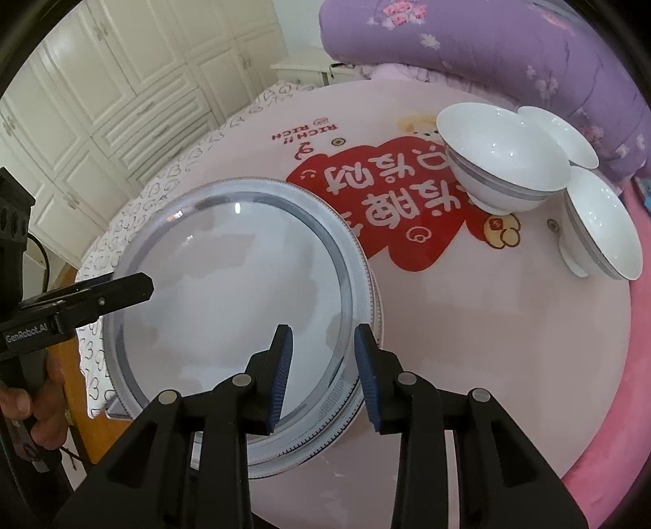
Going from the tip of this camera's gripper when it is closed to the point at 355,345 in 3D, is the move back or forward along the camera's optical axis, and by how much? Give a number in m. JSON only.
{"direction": "back", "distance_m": 0.020}

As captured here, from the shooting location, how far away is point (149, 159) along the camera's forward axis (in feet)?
4.22

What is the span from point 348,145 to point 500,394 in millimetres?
281

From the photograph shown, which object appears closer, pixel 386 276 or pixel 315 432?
pixel 315 432

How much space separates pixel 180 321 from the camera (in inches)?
6.91

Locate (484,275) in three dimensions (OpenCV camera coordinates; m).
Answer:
(0.127, 0.007, 0.164)

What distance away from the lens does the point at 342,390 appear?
0.364ft

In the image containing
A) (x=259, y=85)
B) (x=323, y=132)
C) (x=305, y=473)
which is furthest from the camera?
(x=259, y=85)

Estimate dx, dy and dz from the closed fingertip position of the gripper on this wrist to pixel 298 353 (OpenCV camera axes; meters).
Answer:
(-0.016, 0.020, 0.025)

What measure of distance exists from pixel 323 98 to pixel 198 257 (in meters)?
0.32

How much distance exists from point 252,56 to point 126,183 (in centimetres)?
127.1

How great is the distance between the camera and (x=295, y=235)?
0.589 ft

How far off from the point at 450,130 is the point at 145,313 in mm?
300

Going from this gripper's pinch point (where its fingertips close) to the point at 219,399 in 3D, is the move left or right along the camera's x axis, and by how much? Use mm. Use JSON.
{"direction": "left", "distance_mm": 32}

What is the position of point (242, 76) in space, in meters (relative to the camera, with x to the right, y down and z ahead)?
(-0.572, -1.381, 1.367)

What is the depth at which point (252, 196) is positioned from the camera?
186mm

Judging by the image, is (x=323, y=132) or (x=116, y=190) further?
(x=116, y=190)

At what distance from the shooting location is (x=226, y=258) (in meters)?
0.19

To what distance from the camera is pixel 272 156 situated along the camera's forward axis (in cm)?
27.7

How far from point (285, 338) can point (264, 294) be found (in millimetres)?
84

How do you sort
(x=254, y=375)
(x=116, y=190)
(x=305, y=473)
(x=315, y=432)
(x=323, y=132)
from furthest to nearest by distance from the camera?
(x=116, y=190) → (x=323, y=132) → (x=305, y=473) → (x=315, y=432) → (x=254, y=375)

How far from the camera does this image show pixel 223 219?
0.643ft

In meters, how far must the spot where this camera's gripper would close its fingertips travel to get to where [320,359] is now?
0.03

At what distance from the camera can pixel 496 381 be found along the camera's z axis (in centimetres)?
12.7

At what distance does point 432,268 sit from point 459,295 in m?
0.03

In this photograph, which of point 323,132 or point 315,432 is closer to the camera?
point 315,432

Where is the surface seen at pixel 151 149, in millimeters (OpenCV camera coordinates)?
(-1144, -784, 1256)
